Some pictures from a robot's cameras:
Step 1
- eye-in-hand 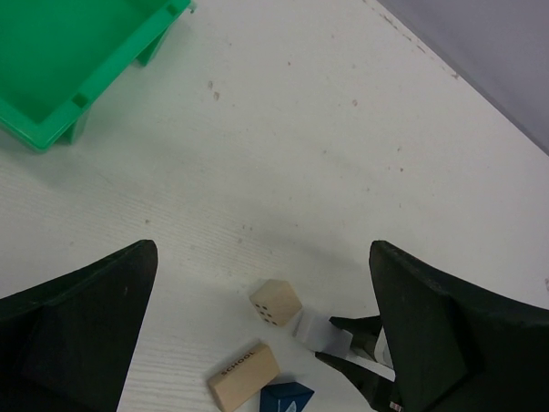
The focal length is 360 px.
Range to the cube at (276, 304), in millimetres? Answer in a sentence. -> The distance between the camera and the cube at (276, 304) comes out to 309 millimeters.
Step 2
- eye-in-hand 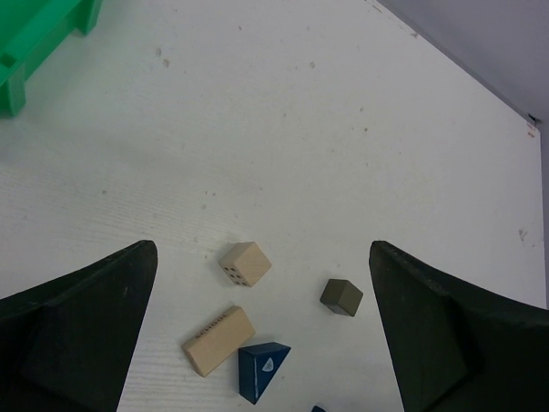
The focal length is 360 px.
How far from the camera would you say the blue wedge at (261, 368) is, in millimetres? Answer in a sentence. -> The blue wedge at (261, 368) lies at roughly 307 millimeters from the camera.
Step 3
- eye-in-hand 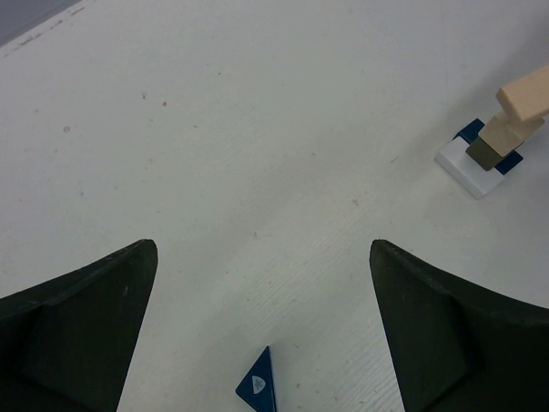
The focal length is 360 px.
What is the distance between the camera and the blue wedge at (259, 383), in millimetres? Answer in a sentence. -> The camera is separated from the blue wedge at (259, 383) by 266 millimeters.
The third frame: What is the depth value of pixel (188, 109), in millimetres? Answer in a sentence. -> From where the picture was taken, pixel (188, 109) is about 390 millimeters away.
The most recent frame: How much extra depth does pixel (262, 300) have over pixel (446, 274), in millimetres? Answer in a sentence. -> The distance from the camera to pixel (262, 300) minus the distance to pixel (446, 274) comes out to 212 millimeters.
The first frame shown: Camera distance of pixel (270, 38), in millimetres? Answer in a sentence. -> The camera is separated from pixel (270, 38) by 371 millimeters.
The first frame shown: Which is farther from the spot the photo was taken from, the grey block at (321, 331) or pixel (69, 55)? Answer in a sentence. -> When the grey block at (321, 331) and pixel (69, 55) are compared by camera distance, the farther is the grey block at (321, 331).
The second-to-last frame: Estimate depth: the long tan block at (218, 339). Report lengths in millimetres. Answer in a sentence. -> Looking through the camera, the long tan block at (218, 339) is about 305 millimeters away.
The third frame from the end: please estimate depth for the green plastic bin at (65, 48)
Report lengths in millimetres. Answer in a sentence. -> The distance between the camera and the green plastic bin at (65, 48) comes out to 269 millimeters.
